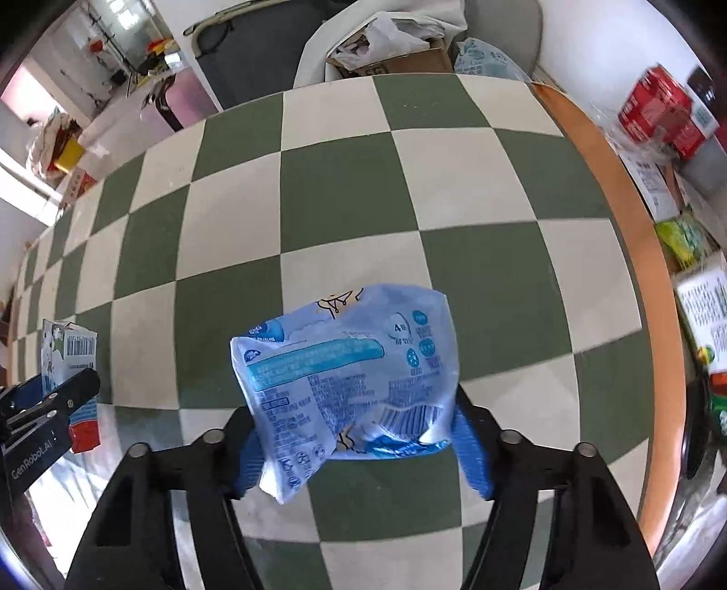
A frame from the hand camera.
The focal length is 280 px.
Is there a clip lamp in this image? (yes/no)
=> no
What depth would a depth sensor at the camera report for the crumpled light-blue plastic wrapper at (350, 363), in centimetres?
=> Its depth is about 9.0 centimetres.
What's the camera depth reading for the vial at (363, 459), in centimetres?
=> The camera can't see the vial from here.
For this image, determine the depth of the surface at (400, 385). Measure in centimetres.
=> It's 9.3 centimetres away.
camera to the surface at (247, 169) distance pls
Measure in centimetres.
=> Estimated at 17.0 centimetres.
